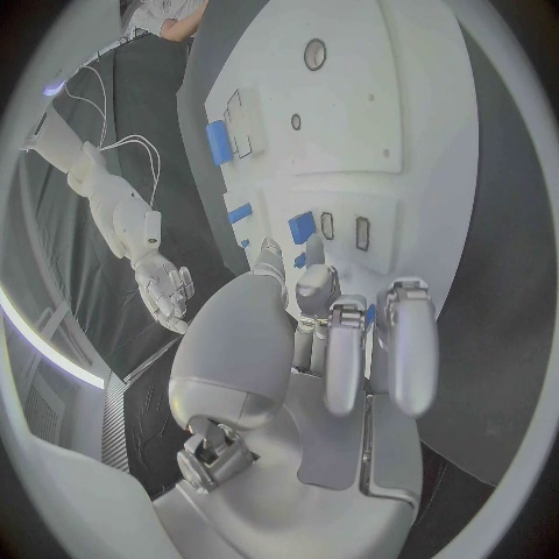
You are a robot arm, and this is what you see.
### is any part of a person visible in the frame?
Yes, at the top edge.

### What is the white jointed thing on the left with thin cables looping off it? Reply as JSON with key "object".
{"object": "robot arm"}

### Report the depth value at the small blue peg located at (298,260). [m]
0.205 metres

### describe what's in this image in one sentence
A fisheye wrist-camera view shows a grey robot hand over a white board with cut-out holes and several blue blocks, with another white robot arm off to the left.

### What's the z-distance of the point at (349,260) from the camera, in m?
0.143 metres

